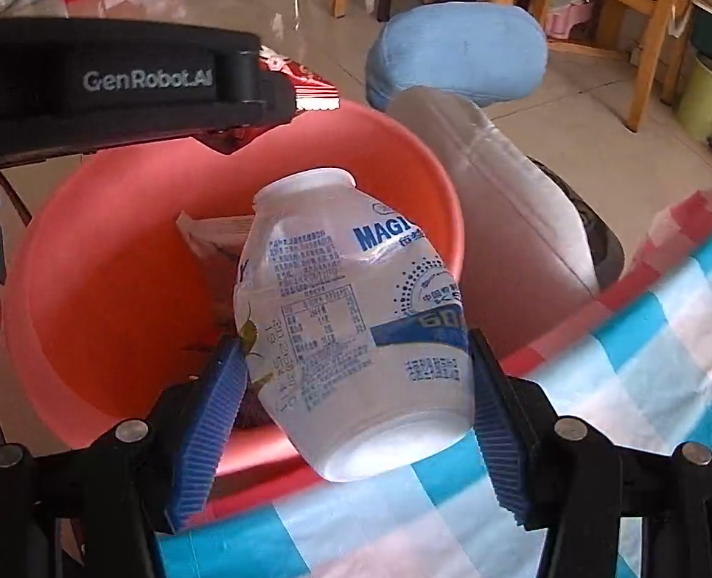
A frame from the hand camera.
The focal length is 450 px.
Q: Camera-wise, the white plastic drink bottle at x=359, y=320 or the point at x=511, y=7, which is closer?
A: the white plastic drink bottle at x=359, y=320
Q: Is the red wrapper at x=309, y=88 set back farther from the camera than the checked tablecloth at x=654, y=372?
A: Nope.
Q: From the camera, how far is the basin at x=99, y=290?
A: Close to 233 mm.
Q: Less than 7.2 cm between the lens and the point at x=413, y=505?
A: Nope.
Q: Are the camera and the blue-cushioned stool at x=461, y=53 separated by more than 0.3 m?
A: Yep.
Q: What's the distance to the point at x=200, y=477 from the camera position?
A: The depth is 83 mm.
